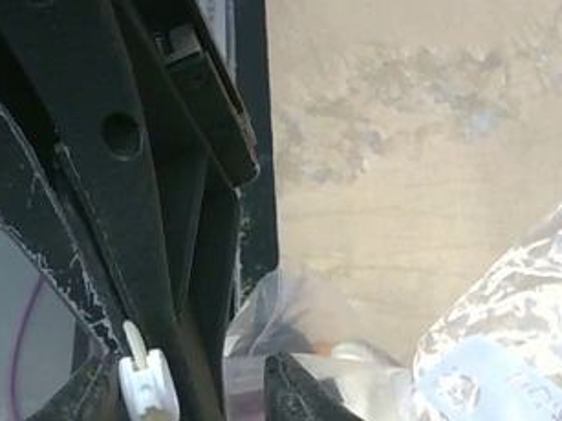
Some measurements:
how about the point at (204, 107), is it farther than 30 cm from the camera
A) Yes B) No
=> B
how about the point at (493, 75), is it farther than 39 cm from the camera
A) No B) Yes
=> B
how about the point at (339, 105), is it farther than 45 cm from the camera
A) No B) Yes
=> B
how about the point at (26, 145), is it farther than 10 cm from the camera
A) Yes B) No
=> A
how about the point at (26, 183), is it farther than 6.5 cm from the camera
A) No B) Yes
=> B
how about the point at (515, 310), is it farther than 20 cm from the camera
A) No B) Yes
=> B
